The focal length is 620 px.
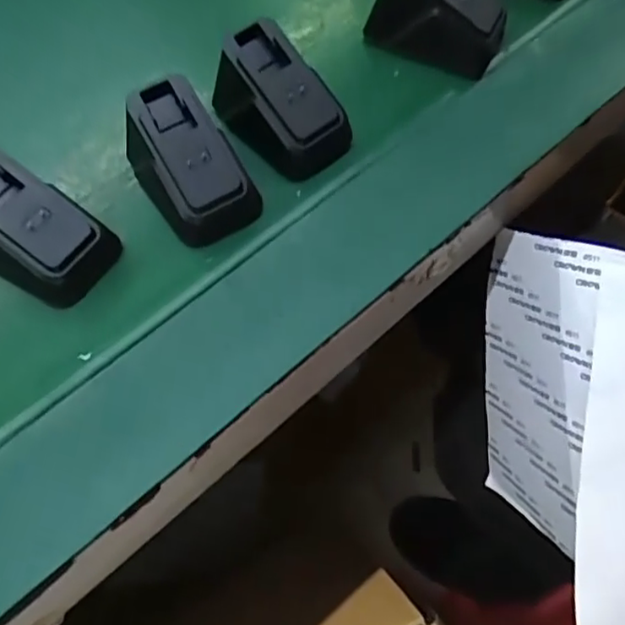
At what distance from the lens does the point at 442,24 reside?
1.024 ft

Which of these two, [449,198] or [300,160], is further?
[449,198]

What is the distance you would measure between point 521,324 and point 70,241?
8.79 inches

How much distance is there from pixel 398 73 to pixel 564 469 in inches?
8.73

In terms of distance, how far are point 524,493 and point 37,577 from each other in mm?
255

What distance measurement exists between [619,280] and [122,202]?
0.773 ft

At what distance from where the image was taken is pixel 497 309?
339mm

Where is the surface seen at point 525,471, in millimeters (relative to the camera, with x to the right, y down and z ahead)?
(119, 89, 346)

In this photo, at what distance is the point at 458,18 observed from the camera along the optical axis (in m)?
0.314

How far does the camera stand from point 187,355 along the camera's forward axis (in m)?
0.271

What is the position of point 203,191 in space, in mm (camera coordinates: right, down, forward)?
(-48, -53, 272)

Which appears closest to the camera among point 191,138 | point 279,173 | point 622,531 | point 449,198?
point 622,531

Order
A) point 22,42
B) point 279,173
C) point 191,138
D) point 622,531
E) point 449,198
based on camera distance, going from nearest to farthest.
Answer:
point 622,531
point 191,138
point 279,173
point 449,198
point 22,42

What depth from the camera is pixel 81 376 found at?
0.259 metres

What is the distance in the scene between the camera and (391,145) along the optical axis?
0.317 metres

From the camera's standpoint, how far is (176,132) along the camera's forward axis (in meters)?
0.278

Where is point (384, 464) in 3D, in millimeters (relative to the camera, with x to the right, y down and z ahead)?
(110, 233, 949)

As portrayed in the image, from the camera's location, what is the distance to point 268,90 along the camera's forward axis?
0.942ft

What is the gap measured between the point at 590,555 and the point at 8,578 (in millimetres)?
215

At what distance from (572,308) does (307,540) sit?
1.382 feet

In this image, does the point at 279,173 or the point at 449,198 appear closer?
the point at 279,173

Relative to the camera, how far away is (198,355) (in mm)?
270
